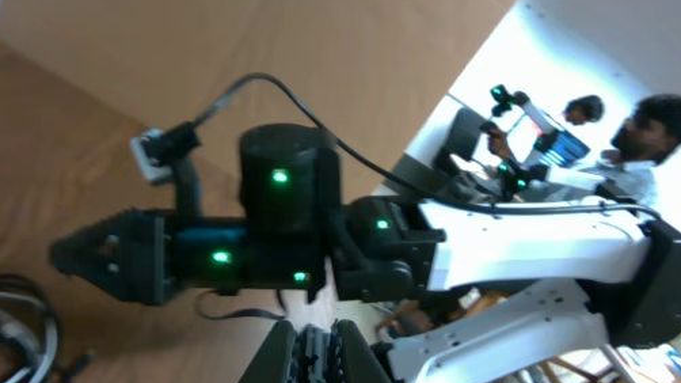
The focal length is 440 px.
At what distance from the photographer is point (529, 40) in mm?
3347

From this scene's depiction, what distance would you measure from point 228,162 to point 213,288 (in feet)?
2.079

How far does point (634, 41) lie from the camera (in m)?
3.377

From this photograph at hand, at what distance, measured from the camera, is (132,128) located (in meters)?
0.861

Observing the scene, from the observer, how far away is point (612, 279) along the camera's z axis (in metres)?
0.385

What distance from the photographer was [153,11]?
80.2 cm

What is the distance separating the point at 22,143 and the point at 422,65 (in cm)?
70.7

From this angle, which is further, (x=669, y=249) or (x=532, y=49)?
(x=532, y=49)

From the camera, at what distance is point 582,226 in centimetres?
36.5

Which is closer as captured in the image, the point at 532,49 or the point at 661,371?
the point at 661,371

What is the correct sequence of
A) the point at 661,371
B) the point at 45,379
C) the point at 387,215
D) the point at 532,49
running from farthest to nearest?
the point at 532,49
the point at 661,371
the point at 45,379
the point at 387,215

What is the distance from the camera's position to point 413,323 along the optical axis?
212.9 cm

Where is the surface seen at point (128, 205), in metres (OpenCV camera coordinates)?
(-0.331, 0.022, 0.668)

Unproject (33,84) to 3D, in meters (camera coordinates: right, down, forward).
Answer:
(-0.566, -0.196, 0.774)

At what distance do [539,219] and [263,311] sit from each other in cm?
43.7

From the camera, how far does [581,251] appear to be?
0.367 metres

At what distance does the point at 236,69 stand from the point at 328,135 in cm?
60.3

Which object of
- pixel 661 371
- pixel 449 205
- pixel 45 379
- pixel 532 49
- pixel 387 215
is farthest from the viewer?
pixel 532 49

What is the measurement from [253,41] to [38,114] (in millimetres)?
397

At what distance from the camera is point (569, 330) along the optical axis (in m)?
0.417

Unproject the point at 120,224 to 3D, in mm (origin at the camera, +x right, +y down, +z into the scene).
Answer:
(-159, 24, 309)

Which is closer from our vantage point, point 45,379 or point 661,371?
point 45,379

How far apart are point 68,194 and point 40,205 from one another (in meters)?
0.049
